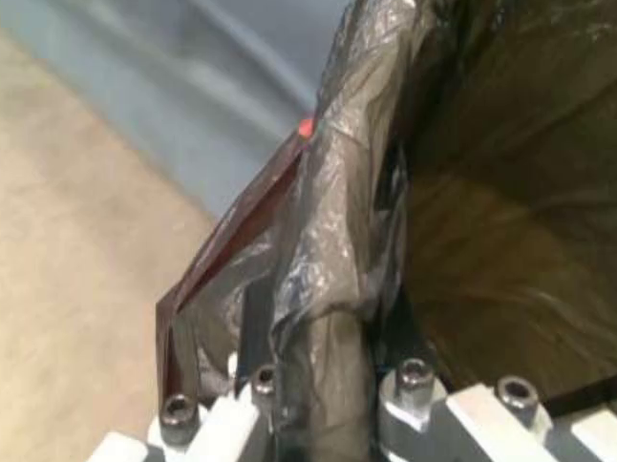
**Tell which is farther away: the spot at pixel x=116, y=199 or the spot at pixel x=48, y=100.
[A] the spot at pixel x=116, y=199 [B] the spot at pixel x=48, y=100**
[B] the spot at pixel x=48, y=100

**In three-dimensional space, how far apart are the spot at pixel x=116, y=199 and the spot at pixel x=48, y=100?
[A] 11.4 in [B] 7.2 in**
[A] 11.4 in

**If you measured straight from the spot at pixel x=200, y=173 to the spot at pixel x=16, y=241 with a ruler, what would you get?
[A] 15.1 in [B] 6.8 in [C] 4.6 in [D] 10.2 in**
[D] 10.2 in

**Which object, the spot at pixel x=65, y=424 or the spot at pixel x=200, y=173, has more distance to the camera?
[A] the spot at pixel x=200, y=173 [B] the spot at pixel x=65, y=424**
[A] the spot at pixel x=200, y=173

